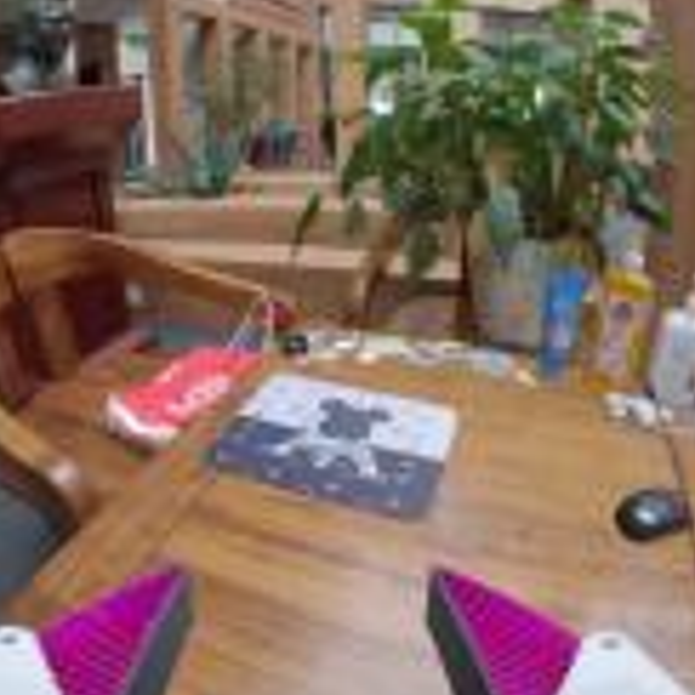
Q: Is there a wooden tabletop in this image?
A: yes
Q: Of the patterned mousepad located at column 338, row 447 and the surface at column 344, row 196, which has the smaller depth?
A: the patterned mousepad located at column 338, row 447
Q: Out of the surface at column 492, row 344 and the surface at column 54, row 356, which one is the farther away?
A: the surface at column 492, row 344
Q: Report the depth value at the surface at column 521, row 88.
A: 107.6 cm
